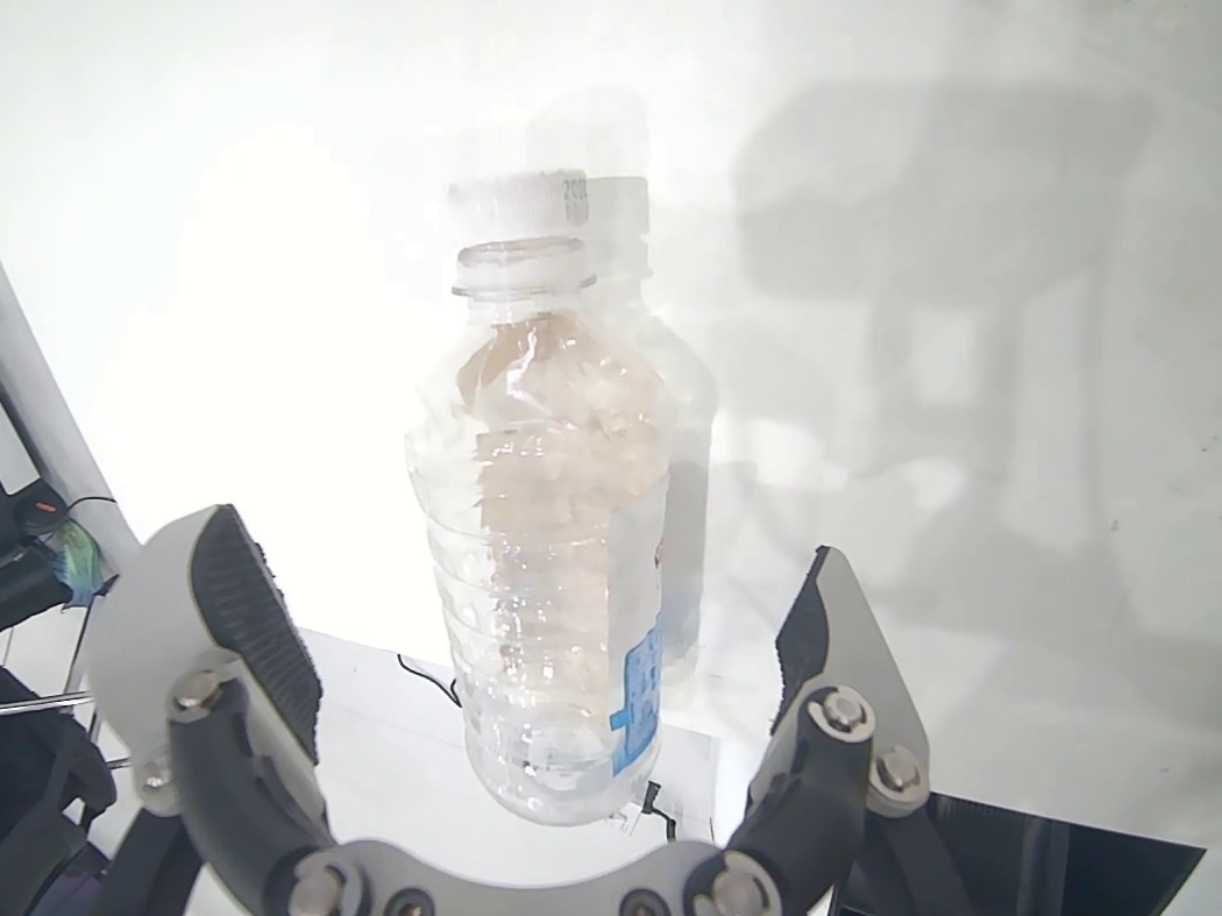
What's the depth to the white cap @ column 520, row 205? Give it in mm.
About 139 mm from the camera.

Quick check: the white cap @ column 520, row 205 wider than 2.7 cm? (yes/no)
No

